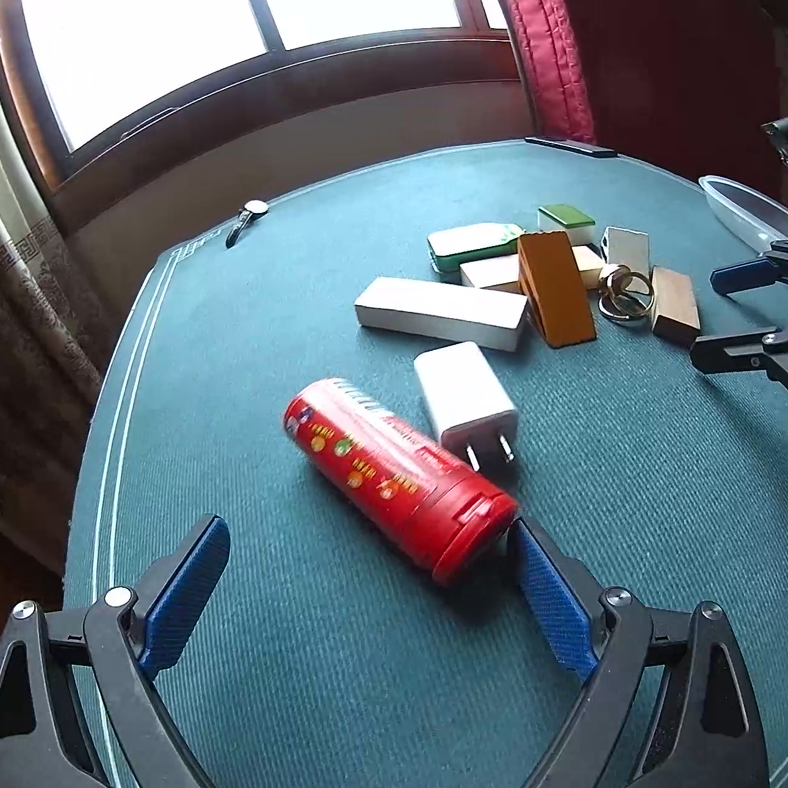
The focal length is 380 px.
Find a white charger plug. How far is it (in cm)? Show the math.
Pixel: (472, 413)
Endpoints: (429, 418), (507, 396)
Size in the image = sqrt((507 - 429)^2 + (418 - 396)^2) = 81 px
Physical size: about 3.0 cm
Depth = focal length * physical size / size in the image = 380 * 3.0 / 81 = 14.1 cm
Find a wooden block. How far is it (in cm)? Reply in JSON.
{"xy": [553, 286], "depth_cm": 16.6}
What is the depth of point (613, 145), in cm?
46.5
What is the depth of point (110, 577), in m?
0.144
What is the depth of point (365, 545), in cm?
13.2
